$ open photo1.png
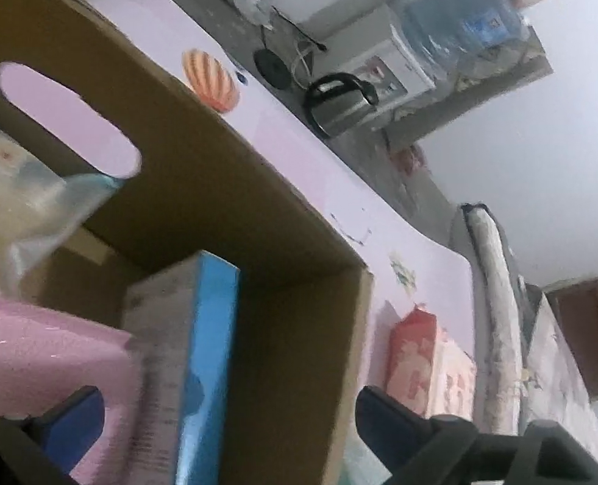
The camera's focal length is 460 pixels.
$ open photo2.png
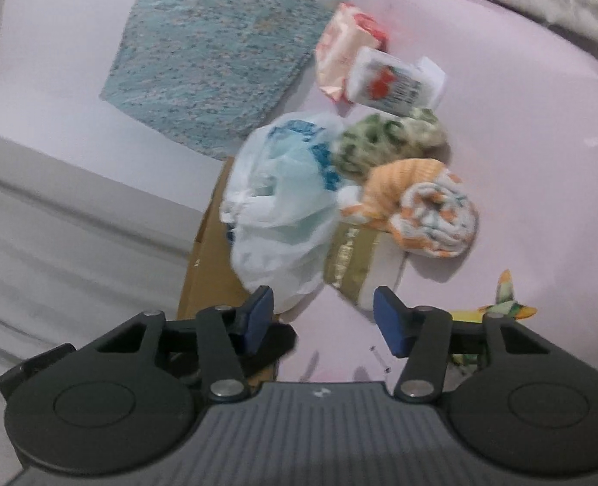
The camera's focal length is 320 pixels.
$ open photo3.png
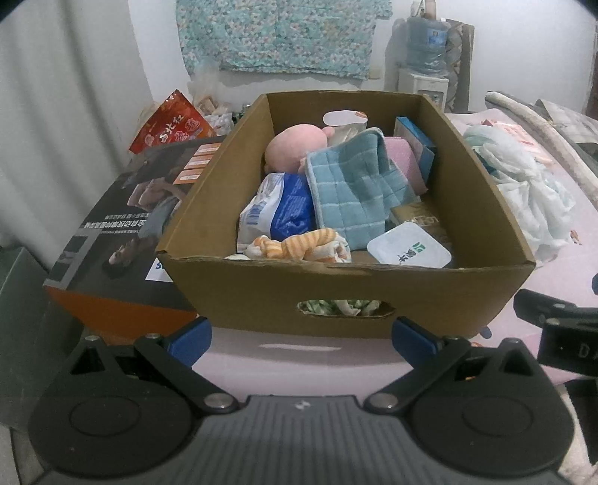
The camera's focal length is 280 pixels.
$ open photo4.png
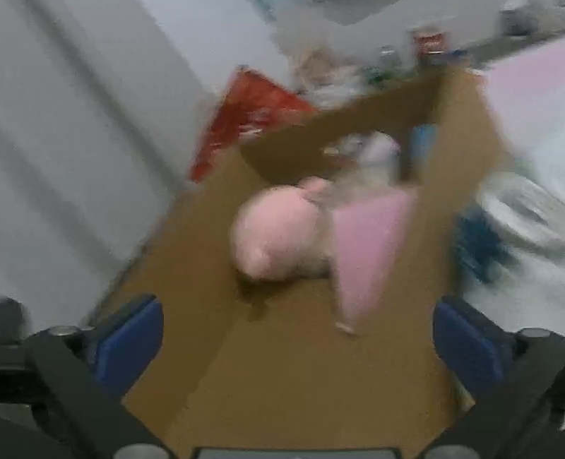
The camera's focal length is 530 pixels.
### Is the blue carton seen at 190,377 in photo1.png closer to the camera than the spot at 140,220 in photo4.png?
yep

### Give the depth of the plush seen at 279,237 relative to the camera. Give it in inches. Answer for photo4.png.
about 19.7 inches

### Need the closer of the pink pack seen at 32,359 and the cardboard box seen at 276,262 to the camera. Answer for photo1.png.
the pink pack

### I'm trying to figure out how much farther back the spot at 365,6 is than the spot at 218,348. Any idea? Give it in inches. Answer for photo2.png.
about 15.3 inches

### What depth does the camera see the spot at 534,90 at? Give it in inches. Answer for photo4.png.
about 20.6 inches

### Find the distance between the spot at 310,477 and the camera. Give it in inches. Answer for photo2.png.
about 1.5 inches

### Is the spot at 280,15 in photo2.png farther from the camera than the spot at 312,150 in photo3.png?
yep

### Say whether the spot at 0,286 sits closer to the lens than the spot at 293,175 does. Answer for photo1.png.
yep

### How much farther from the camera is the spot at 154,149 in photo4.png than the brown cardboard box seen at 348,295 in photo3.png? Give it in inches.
67.4 inches

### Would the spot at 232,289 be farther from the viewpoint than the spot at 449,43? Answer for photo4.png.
nope

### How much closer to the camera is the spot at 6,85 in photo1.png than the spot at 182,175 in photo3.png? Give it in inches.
17.1 inches

